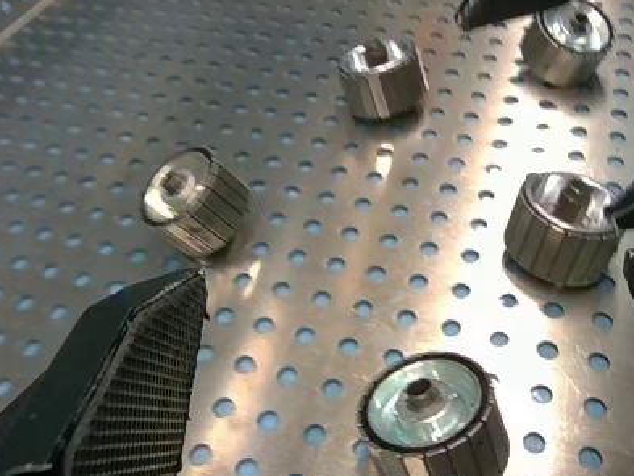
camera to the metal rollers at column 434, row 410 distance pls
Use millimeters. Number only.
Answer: 160
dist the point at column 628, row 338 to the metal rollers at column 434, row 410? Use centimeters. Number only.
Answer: 7.1
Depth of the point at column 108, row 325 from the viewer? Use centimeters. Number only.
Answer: 8.1
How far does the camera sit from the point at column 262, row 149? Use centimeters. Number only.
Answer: 26.4
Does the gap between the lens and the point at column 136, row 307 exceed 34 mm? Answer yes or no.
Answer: yes
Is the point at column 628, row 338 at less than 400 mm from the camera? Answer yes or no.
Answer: yes
